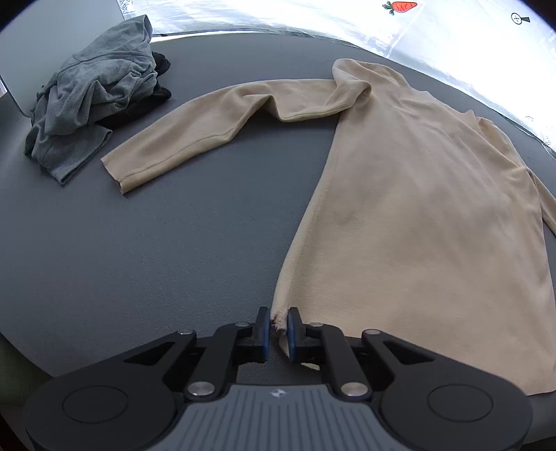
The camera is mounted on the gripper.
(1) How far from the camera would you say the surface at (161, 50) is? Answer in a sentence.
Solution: The camera depth at the surface at (161, 50) is 0.422 meters.
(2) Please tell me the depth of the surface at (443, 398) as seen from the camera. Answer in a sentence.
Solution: The surface at (443, 398) sits 0.049 meters from the camera.
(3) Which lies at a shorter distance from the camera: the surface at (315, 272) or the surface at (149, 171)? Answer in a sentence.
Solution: Of the surface at (315, 272) and the surface at (149, 171), the one in front from the camera's view is the surface at (315, 272).
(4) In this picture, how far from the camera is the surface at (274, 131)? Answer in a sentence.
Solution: The surface at (274, 131) appears at a camera distance of 0.274 meters.
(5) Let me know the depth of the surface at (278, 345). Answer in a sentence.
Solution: Measured from the camera, the surface at (278, 345) is 0.167 meters away.
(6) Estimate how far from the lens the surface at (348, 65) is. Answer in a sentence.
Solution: In this image, the depth of the surface at (348, 65) is roughly 0.334 meters.
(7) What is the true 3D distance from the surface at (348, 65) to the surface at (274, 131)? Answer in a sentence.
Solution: The straight-line distance between the surface at (348, 65) and the surface at (274, 131) is 0.218 meters.
